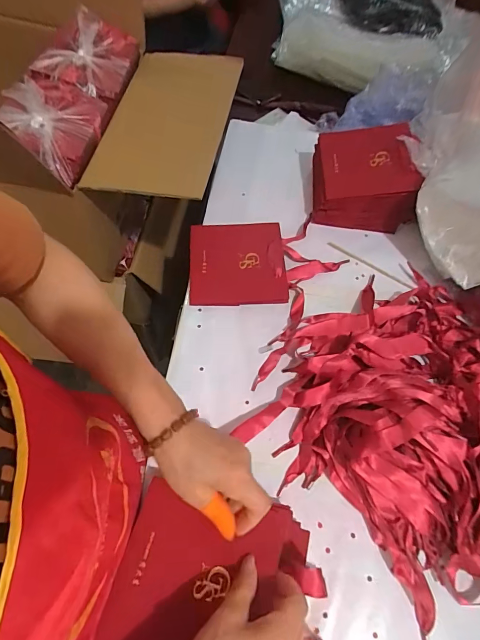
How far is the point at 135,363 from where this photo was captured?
12.40 inches

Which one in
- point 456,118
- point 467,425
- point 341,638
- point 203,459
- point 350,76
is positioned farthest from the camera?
point 350,76

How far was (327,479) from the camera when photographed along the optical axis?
41.3 cm

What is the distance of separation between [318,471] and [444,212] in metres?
0.384

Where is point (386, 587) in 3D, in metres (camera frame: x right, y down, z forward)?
(0.152, 0.276, 0.373)

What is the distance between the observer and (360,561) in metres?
0.382

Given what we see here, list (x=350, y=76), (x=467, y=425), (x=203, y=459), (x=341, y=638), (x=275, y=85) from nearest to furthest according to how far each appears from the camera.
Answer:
(x=203, y=459), (x=341, y=638), (x=467, y=425), (x=350, y=76), (x=275, y=85)

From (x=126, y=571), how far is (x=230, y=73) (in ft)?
2.623

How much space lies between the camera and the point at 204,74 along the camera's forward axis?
73.2 centimetres

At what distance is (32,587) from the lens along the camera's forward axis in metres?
0.159

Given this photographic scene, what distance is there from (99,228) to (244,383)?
0.388 metres

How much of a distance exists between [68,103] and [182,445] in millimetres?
558

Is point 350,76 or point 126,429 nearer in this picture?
point 126,429

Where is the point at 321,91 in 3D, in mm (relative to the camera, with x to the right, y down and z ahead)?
(219, -610, 969)

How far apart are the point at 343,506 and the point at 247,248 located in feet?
1.179

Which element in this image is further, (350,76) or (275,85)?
(275,85)

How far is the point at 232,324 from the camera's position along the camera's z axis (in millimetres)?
505

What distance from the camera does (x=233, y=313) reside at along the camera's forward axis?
513 millimetres

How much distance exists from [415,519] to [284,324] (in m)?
0.266

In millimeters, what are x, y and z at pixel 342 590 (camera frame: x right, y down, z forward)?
(105, 279, 373)

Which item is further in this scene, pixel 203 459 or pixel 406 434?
pixel 406 434

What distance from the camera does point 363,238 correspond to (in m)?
0.596

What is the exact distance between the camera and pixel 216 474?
288 mm
